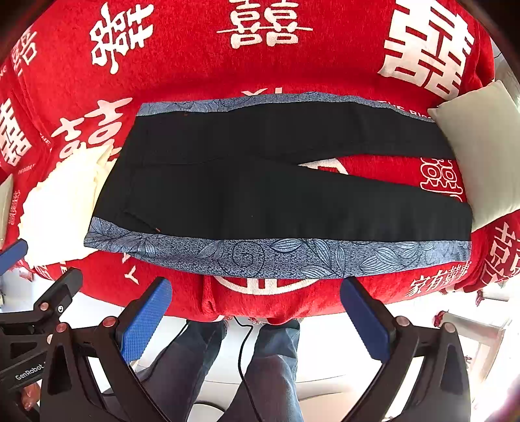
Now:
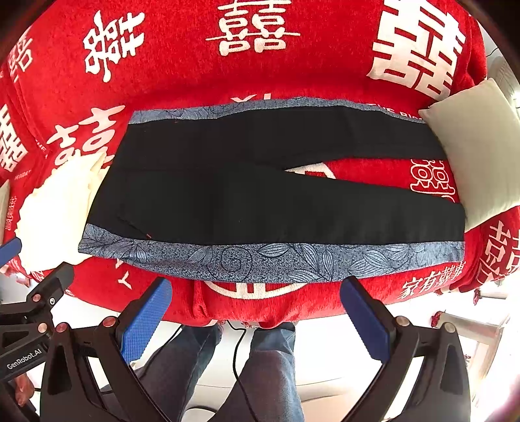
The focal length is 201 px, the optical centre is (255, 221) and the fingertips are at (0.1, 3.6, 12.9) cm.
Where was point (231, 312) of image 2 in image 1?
[241, 307]
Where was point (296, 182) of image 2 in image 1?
[307, 177]
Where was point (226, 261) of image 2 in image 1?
[237, 256]
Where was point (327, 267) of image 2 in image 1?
[339, 263]
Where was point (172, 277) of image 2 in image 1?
[182, 272]
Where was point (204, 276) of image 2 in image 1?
[215, 271]
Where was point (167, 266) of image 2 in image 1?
[177, 261]
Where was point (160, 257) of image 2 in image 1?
[169, 251]
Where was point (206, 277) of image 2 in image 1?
[217, 272]
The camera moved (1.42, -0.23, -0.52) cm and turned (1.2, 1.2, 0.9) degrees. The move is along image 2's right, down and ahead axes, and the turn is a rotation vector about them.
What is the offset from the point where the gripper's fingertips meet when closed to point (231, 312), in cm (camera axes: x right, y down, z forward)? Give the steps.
In image 1: (241, 307)
Lens distortion: small
With the camera's turn undone = (241, 307) rotated by (-1.2, -1.2, -0.9) degrees = (238, 312)
Disparity in x = 238 − 231 = 7 px, too small to triangulate
Depth by eye ≈ 33.5 cm
Right of the camera ≈ -4.3 cm
Down from the camera ≈ 16.4 cm
From the fingertips = (right, down, depth) − fingertips = (-4.3, 16.4, 33.5) − (0.1, 3.6, 12.9) = (-4.4, 12.8, 20.6) cm
Would the fingertips close on that exact spot? no
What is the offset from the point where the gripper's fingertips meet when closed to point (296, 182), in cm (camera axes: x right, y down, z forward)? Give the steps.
In image 1: (307, 177)
Lens distortion: small
With the camera's turn undone = (307, 177) rotated by (-1.2, -1.2, -0.9) degrees = (302, 181)
Disparity in x = 302 − 296 = 6 px, too small to triangulate
Depth by eye ≈ 35.5 cm
Right of the camera ≈ 7.4 cm
Down from the camera ≈ -7.2 cm
From the fingertips = (right, down, depth) − fingertips = (7.4, -7.2, 35.5) − (0.1, 3.6, 12.9) = (7.3, -10.8, 22.6) cm
Would the fingertips close on that exact spot? no
